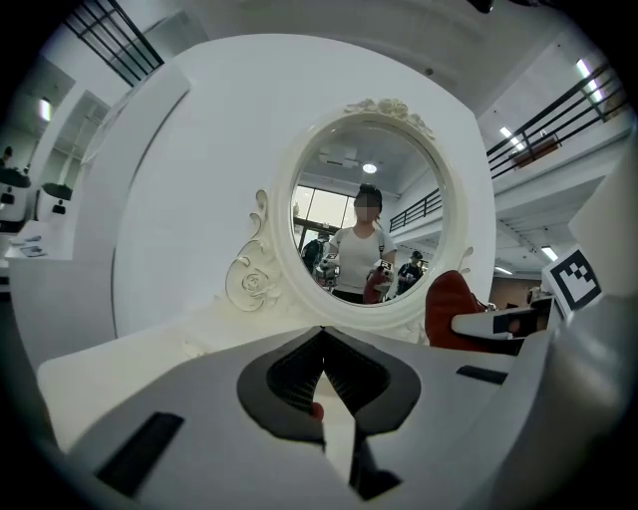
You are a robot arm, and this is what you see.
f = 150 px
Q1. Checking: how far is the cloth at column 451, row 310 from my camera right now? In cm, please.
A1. Around 15.9 cm.

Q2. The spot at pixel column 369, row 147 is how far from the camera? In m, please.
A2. Estimated at 0.403 m.

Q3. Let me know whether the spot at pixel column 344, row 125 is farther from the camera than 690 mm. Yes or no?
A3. No

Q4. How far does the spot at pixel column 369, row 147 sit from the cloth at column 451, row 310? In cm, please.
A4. Just about 47.5 cm.

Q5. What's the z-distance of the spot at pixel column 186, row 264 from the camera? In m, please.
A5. About 0.365 m.

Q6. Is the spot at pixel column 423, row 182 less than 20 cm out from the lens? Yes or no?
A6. No

